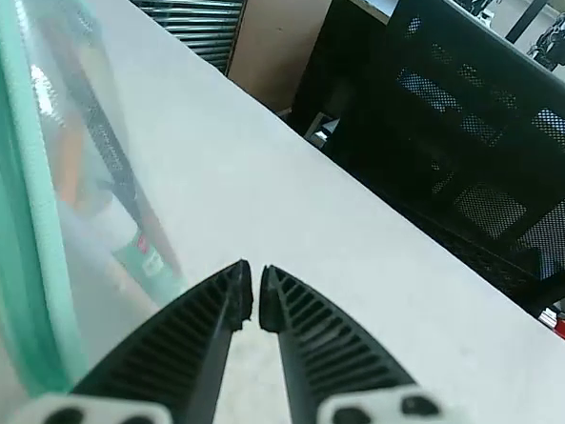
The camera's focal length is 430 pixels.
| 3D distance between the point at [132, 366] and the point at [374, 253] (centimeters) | 32.6 |
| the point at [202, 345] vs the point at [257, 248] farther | point at [257, 248] |
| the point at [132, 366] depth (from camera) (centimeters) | 9.1 |
